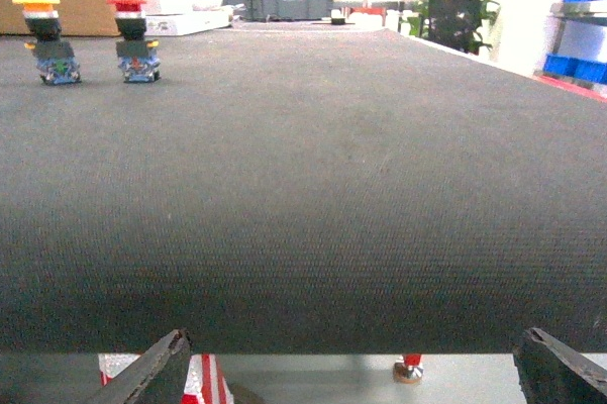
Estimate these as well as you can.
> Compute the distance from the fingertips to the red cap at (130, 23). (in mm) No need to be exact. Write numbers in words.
four hundred one millimetres
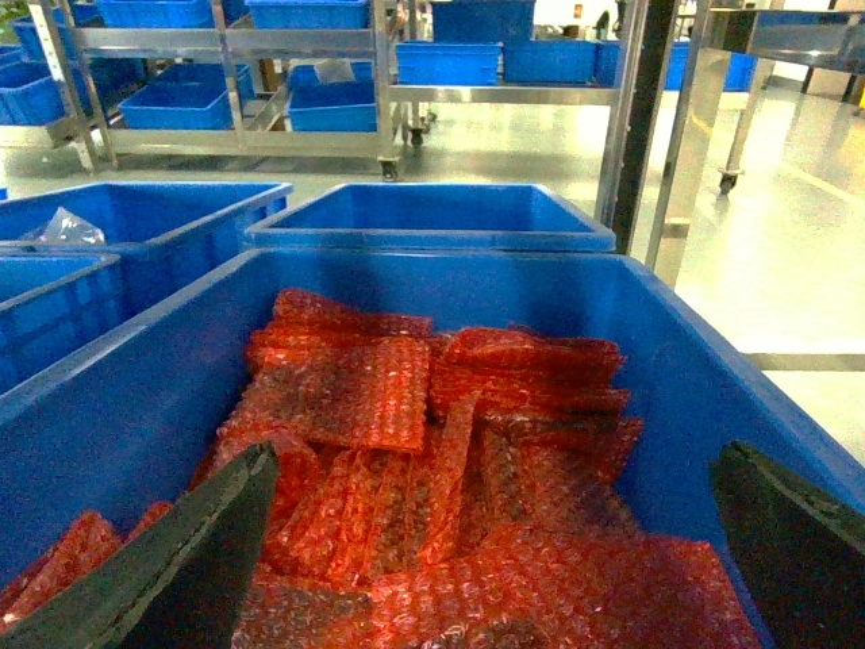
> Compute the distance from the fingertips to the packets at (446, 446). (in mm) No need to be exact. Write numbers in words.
two hundred forty-four millimetres
